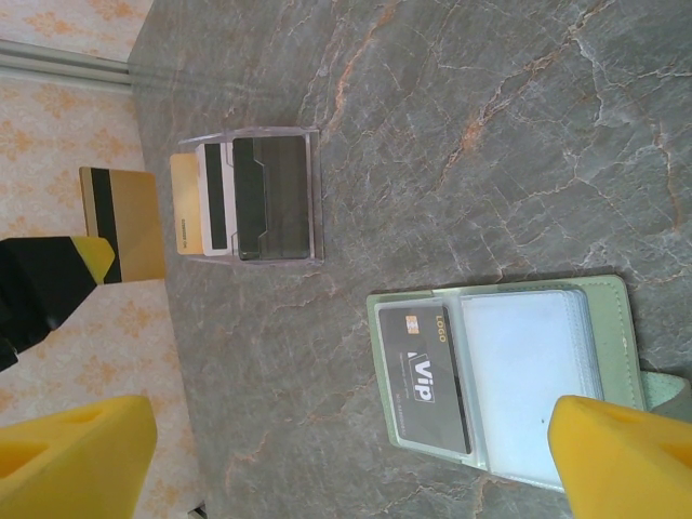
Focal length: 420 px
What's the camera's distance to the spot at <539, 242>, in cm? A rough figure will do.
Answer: About 20 cm.
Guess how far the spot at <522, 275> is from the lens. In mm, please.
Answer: Close to 210 mm.
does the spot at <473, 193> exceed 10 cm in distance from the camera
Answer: yes
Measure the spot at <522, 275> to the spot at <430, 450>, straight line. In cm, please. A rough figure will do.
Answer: It's about 12 cm.
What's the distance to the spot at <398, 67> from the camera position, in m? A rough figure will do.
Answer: About 0.25 m from the camera.
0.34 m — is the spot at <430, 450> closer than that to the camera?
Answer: yes
